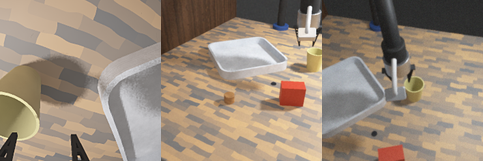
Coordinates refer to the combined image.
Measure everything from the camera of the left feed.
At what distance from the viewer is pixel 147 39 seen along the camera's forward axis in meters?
0.181

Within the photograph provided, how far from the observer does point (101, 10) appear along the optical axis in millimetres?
161

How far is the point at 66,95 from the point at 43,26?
0.348 ft

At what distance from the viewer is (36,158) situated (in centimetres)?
30.8

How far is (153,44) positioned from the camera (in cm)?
18.4

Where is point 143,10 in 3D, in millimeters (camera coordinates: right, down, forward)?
(81, -89, 161)

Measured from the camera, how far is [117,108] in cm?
23.3

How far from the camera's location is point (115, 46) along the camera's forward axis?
185 mm

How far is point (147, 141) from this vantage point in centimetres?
28.9

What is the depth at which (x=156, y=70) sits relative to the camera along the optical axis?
7.92 inches

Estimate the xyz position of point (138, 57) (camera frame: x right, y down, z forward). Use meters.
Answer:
(0.073, -0.030, 0.174)
